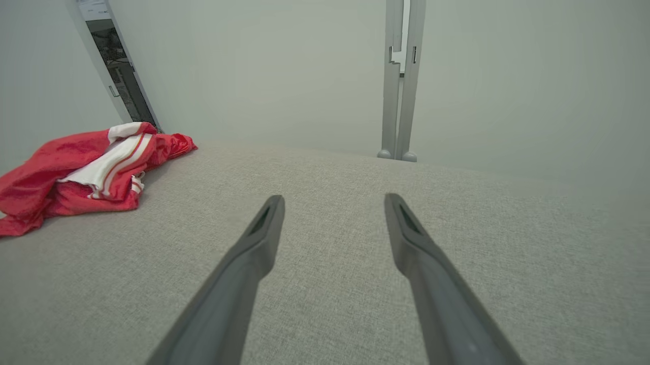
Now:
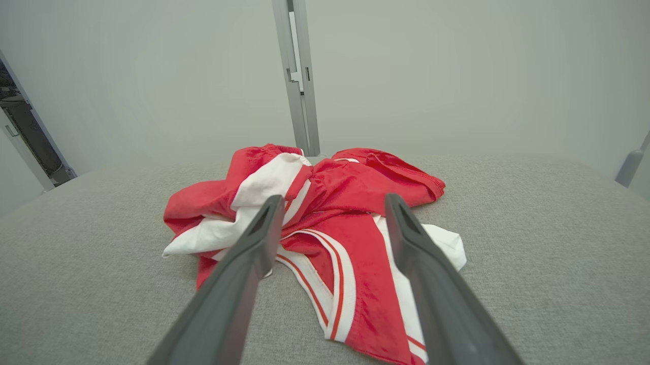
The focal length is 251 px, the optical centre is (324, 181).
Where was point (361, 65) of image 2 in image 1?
[491, 46]
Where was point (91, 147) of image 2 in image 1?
[180, 114]
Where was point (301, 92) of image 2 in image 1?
[401, 74]
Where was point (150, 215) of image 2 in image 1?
[222, 216]
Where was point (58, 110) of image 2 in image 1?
[155, 75]
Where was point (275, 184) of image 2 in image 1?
hidden
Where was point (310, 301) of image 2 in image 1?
out of view
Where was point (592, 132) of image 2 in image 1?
out of view
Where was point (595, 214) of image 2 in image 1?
out of view
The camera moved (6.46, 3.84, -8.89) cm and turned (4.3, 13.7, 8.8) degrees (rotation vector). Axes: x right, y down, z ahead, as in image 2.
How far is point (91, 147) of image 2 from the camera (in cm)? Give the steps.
In image 1: (180, 114)
Lens distortion: too large to triangulate
Depth by eye ≈ 91.9 cm
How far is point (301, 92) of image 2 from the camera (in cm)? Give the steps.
In image 1: (401, 74)
Lens distortion: small
With the camera's turn undone = (401, 74) rotated by (-4.3, -13.7, -8.8) degrees = (323, 94)
Shift in x = 323 − 301 = 22 px
Pixels from centre = 323 − 324 = -1 px
Depth = (focal length × move right − pixels from centre × move ahead) ÷ shift = (251 × 6.46 − (-1) × (-8.89)) ÷ 22 = (1621.46 − 8.89) ÷ 22 = 1612.57 ÷ 22 = 73.3 cm
